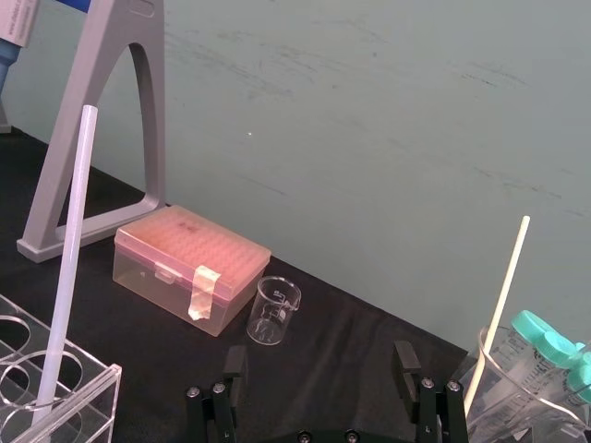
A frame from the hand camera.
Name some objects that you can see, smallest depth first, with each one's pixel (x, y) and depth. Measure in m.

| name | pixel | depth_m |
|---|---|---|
| gray pipette stand | [111, 26] | 0.277 |
| pink pipette tip box | [194, 268] | 0.291 |
| small glass beaker | [277, 298] | 0.336 |
| gray pipette stand | [5, 126] | 0.503 |

